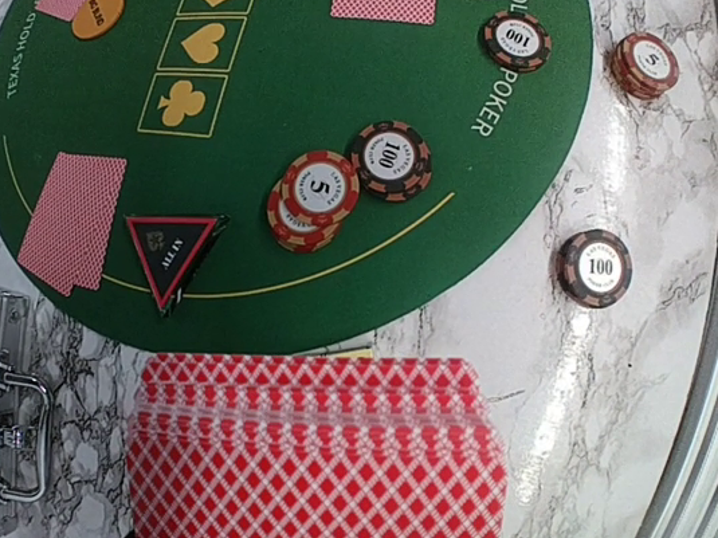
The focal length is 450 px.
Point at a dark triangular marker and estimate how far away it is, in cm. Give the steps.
Pixel: (173, 244)
Opposite edges: (177, 216), (177, 301)
Apparent size = 301 − 216 = 85 px
Physical size ≈ 4.9 cm
Distance = focal length × physical size ÷ apparent size = 450 × 4.9 ÷ 85 = 25.9 cm
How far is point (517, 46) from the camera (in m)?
0.206
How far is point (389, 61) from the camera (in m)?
0.231
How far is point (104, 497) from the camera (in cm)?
28.3
